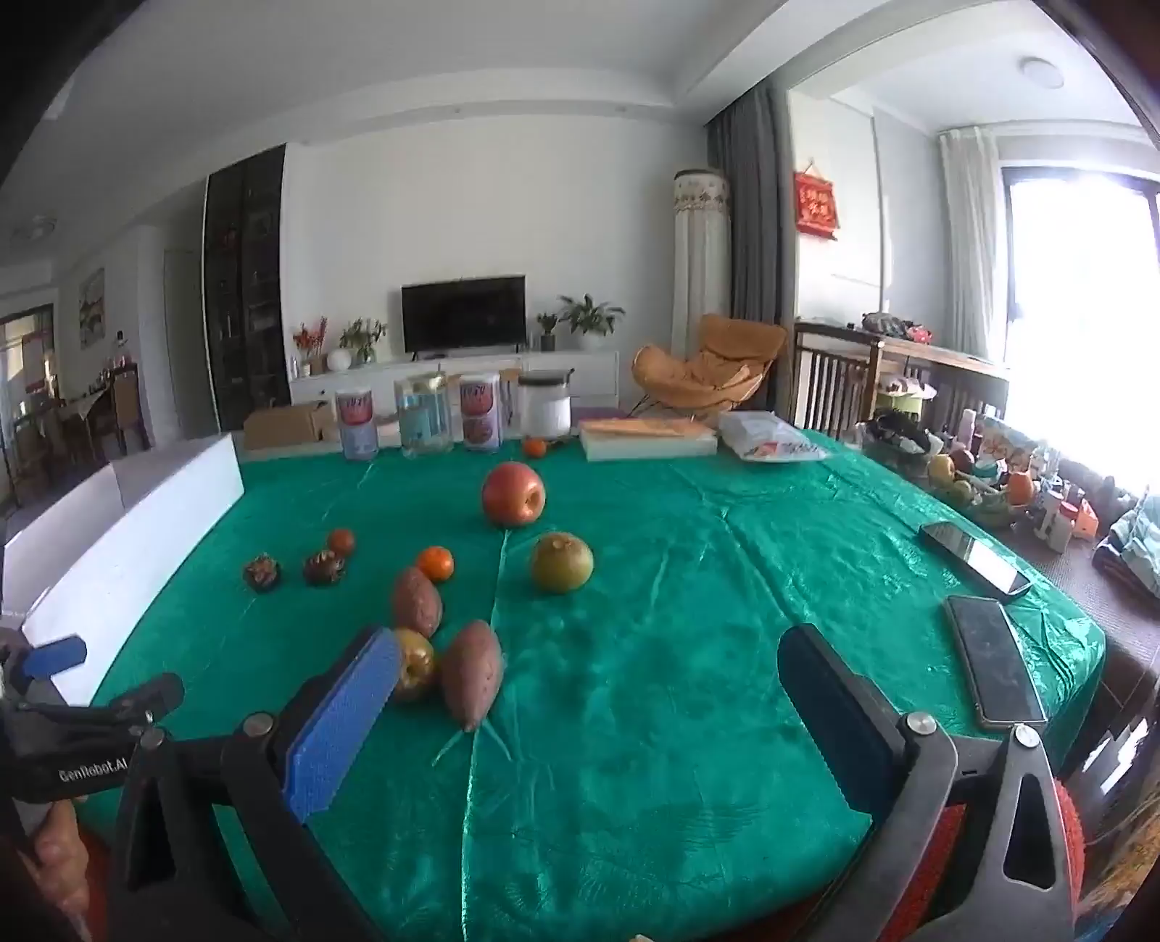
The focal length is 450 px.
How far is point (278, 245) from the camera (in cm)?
232.7
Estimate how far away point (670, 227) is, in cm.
288.0
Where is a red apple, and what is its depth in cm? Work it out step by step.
Position in the image: (513, 488)
Edge pixels: (514, 461), (514, 527)
Apparent size = 527 − 461 = 66 px
True size ≈ 7.4 cm
Depth = focal length × true size / apparent size = 450 × 7.4 / 66 = 50.5 cm
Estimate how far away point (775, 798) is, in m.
0.21
